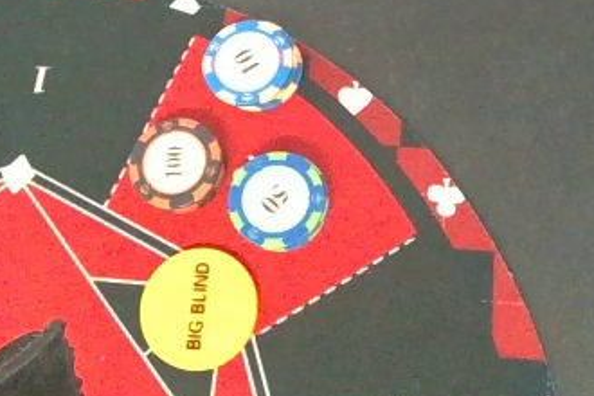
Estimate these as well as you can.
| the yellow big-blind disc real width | 0.048 metres. |
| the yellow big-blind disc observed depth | 0.287 metres. |
